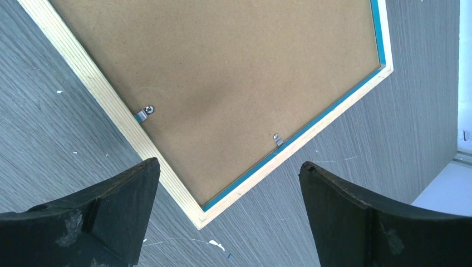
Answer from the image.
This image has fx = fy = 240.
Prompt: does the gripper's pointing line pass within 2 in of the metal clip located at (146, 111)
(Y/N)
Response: N

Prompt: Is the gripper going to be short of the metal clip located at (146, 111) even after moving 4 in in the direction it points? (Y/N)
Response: N

